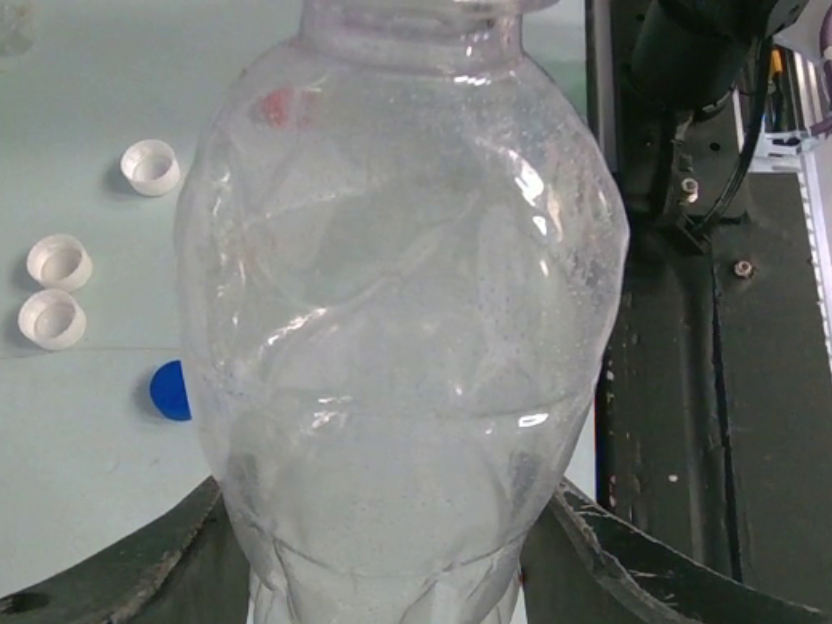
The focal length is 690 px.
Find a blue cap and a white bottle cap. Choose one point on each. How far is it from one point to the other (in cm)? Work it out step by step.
Blue cap: pixel (167, 380), depth: about 35.5 cm
White bottle cap: pixel (58, 257), depth: about 38.6 cm
Gap in the image plane: about 10.1 cm
Depth gap = 38.6 - 35.5 = 3.1 cm
Straight-line distance = sqrt(gap in the image plane^2 + depth gap^2) = sqrt(10.1^2 + 3.1^2) = 10.6 cm
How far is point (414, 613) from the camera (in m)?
0.105
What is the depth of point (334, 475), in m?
0.095
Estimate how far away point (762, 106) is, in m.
0.404
